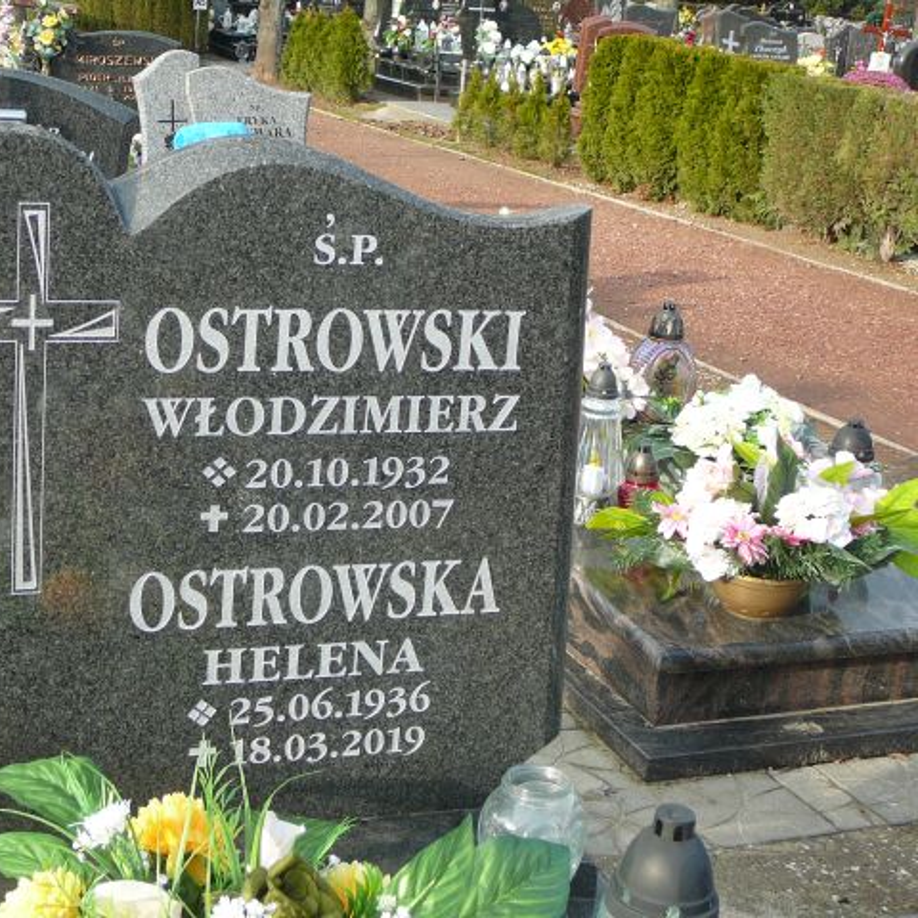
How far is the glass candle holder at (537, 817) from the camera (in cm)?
176.0
